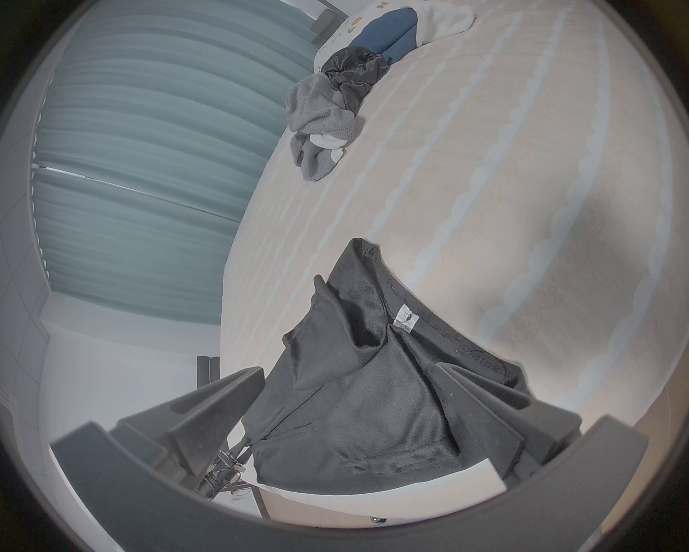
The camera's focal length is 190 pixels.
- Could you estimate how far the point at [332, 367] is from the camera? Roughly is fine. Spell it out.
- One hundred ninety-seven millimetres
- dist the point at [196, 310] to the point at [332, 367]? Roughly is fine. Spell it out.
- Two thousand five hundred forty-one millimetres
- At what distance from the camera does the point at [370, 291] appear? Roughly is fine. Spell it out.
- One hundred eighty-five millimetres
